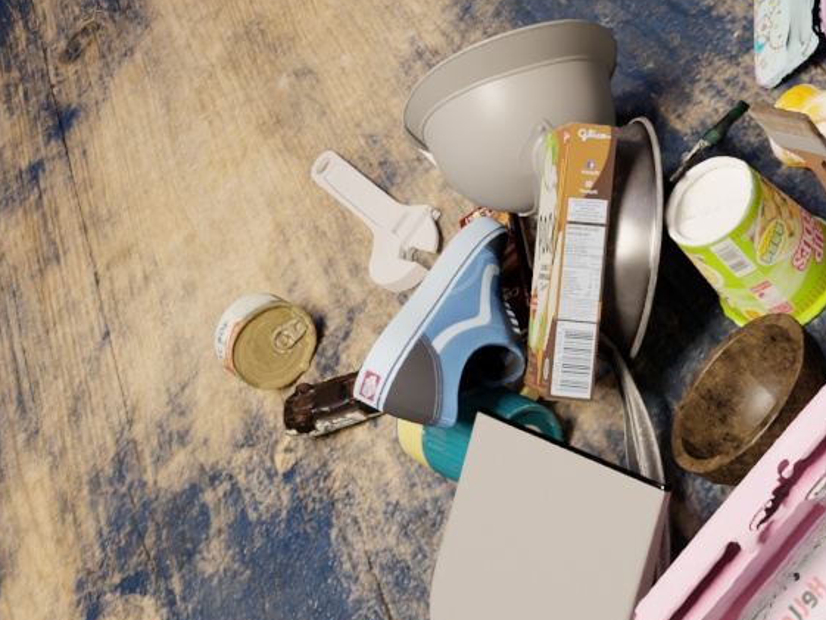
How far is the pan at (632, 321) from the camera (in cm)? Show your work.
Edges: (632, 118), (632, 471)
Real size ≈ 25.1 cm
Size in pixels = 471 − 118 = 353 px
Focal length ≈ 1350 px
Depth = focal length × real size / size in pixels = 1350 × 25.1 / 353 = 96.0 cm
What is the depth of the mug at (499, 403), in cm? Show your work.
Edges: (407, 455), (543, 404)
Real size ≈ 11.0 cm
Size in pixels = √((543 − 407)² + (455 − 404)²) = 145 px
Depth = focal length × real size / size in pixels = 1350 × 11.0 / 145 = 102.4 cm
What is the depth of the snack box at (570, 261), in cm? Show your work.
Edges: (581, 123), (560, 399)
Real size ≈ 19.5 cm
Size in pixels = √((581 − 560)² + (399 − 123)²) = 277 px
Depth = focal length × real size / size in pixels = 1350 × 19.5 / 277 = 95.0 cm
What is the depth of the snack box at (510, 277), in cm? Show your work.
Edges: (462, 217), (527, 329)
Real size ≈ 11.0 cm
Size in pixels = √((527 − 462)² + (329 − 217)²) = 129 px
Depth = focal length × real size / size in pixels = 1350 × 11.0 / 129 = 115.1 cm
